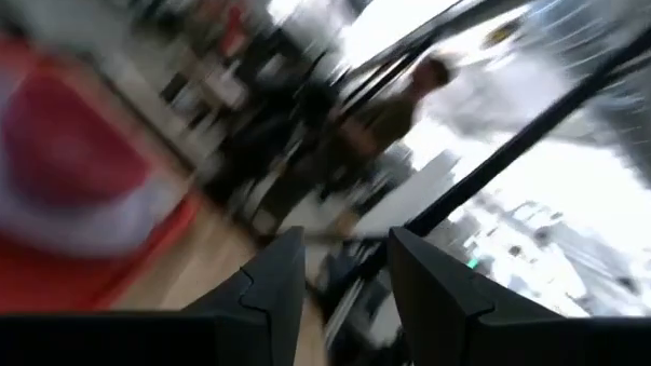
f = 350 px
| which farther pixel 134,276 or pixel 393,15 | Pixel 393,15. |
| pixel 92,18 depth | 11 feet. |
| pixel 397,24 camera depth | 12 feet. |
| pixel 599,281 z-depth | 12 feet. |
| which farther pixel 626,61 or pixel 116,192 | Pixel 626,61. |
| 3D dist pixel 626,61 to pixel 599,281 | 12 feet. |
